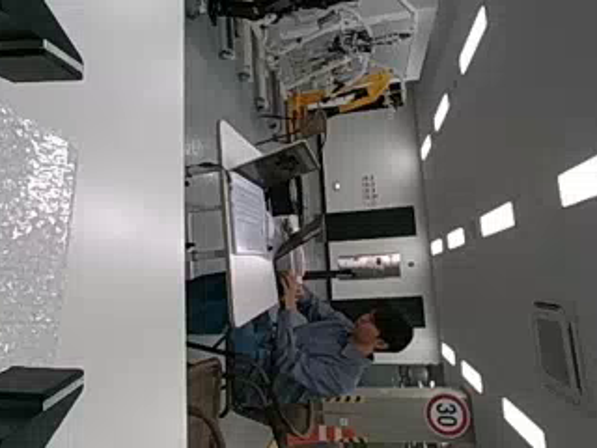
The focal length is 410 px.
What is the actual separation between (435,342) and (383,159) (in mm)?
3617

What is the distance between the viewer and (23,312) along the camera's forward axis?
275 mm

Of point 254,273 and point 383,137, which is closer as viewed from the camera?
point 254,273

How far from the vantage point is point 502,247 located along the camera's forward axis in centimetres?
464.2

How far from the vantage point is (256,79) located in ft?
14.356

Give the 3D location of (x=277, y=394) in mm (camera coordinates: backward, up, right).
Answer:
(-1737, -735, -95)

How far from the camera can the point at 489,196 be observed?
16.177 feet

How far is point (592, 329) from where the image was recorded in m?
3.053

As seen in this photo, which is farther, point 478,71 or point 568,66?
point 478,71

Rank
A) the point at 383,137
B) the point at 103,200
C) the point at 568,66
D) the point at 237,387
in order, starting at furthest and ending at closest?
the point at 383,137, the point at 568,66, the point at 237,387, the point at 103,200

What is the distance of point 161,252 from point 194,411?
885 millimetres

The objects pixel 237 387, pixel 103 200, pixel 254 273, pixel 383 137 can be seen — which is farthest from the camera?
pixel 383 137

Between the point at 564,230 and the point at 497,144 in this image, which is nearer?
the point at 564,230

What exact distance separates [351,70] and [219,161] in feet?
14.285

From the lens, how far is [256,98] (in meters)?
4.380

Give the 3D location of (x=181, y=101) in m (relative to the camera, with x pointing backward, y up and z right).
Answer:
(-0.626, 0.192, -0.184)

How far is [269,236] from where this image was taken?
5.013ft

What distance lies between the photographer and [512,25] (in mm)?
4111

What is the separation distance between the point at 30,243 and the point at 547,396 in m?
4.561

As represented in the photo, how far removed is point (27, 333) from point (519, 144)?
4.561 metres

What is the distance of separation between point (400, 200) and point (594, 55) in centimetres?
488.3

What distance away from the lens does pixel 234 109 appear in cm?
358.4

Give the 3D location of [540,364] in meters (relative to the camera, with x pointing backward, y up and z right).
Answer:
(-3.857, -1.307, 2.229)
